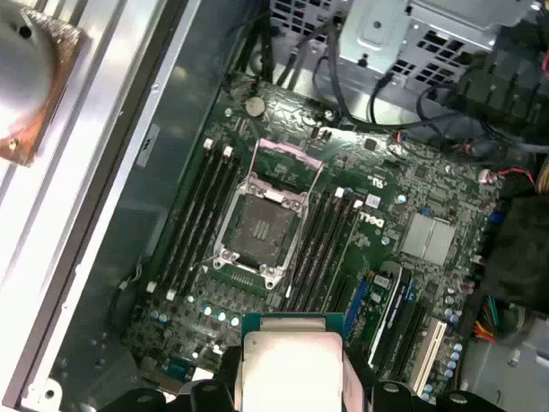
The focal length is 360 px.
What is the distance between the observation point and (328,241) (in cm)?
35.7

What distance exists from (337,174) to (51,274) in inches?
10.28

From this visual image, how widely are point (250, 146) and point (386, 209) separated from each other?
0.152m

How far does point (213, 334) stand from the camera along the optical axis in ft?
1.154

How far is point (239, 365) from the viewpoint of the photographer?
134 mm

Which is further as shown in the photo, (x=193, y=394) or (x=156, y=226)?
(x=156, y=226)

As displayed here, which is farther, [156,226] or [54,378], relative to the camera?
[156,226]

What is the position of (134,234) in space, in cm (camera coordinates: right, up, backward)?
(-11.2, -2.3, -28.3)

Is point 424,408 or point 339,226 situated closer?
point 424,408

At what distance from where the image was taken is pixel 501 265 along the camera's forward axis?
0.347m

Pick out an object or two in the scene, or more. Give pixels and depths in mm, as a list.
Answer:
- cpu (287, 372): 150 mm

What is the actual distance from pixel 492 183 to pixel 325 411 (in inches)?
12.36

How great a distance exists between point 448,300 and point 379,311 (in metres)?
0.072

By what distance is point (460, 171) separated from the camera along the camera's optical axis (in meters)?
0.366

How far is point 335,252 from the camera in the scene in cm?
35.7

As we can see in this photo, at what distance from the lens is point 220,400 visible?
0.098 m

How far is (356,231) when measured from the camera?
359 millimetres

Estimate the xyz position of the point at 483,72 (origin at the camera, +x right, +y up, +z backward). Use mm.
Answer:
(175, 112, -298)
